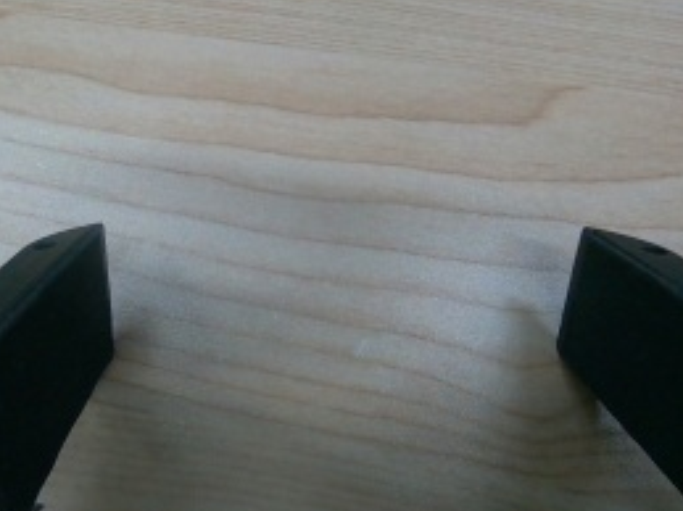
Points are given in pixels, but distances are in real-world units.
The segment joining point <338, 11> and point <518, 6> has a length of 4.7 centimeters.
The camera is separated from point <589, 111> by 14.1 centimeters.
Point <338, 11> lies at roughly 14.8 centimeters from the camera.
